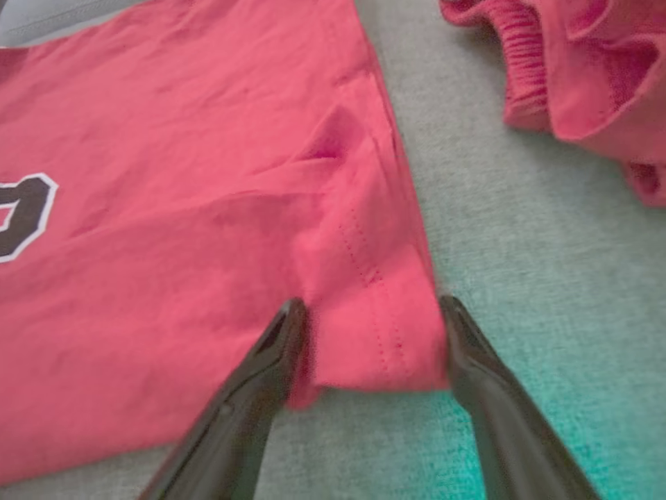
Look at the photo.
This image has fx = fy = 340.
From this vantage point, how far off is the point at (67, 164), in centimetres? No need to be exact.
approx. 17 cm

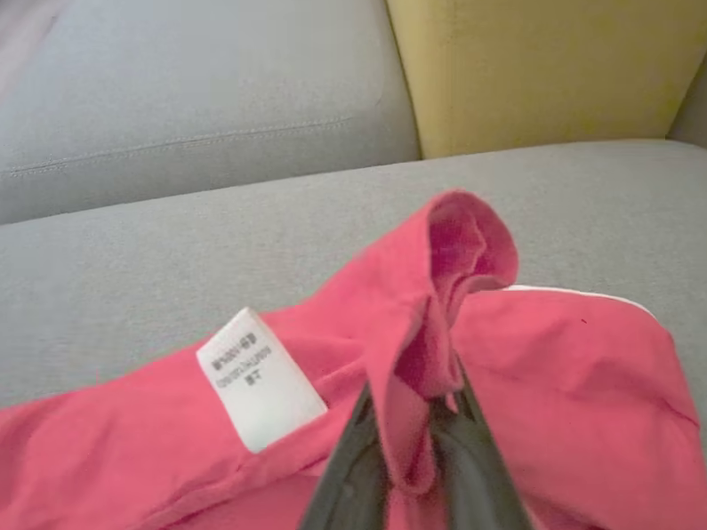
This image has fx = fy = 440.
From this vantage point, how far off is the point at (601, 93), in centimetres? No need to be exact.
approx. 45 cm

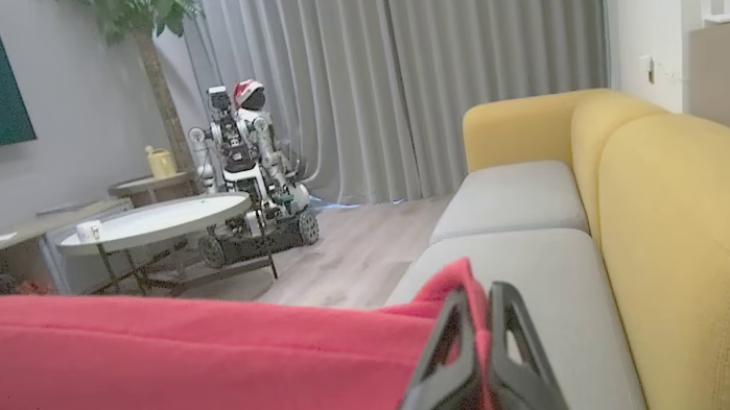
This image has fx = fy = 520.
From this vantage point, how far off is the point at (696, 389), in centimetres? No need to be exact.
approx. 51 cm

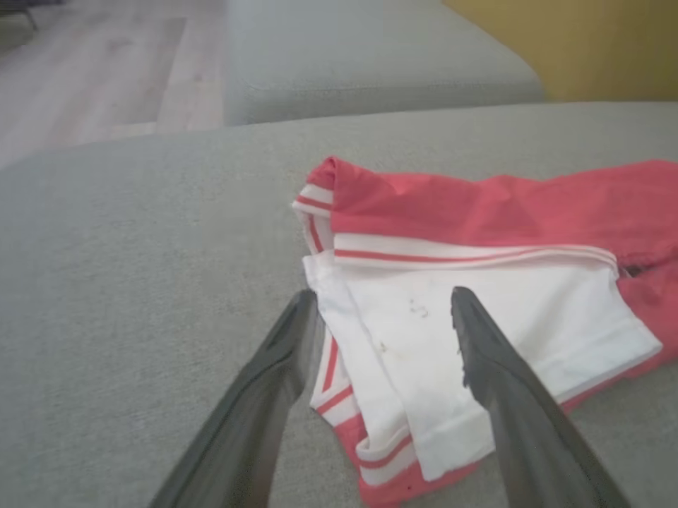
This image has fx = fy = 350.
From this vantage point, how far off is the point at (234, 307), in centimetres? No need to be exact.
approx. 20 cm

